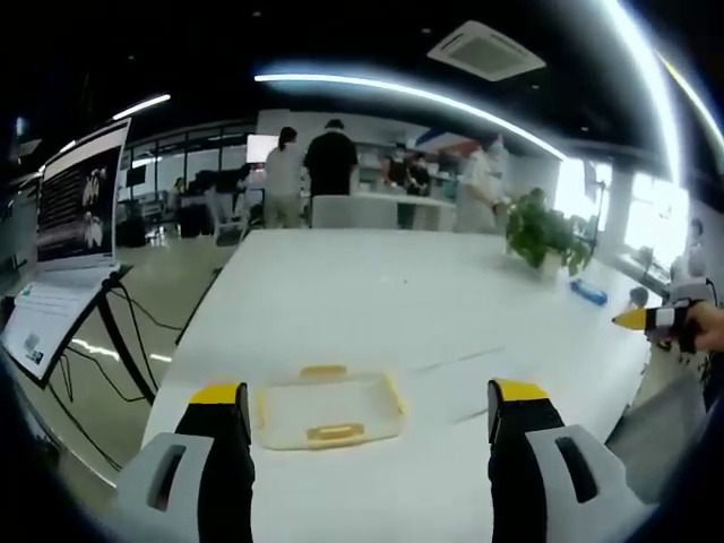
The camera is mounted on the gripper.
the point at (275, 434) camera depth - 23.2 cm
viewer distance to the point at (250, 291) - 57.8 cm
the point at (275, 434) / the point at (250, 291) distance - 42.6 cm
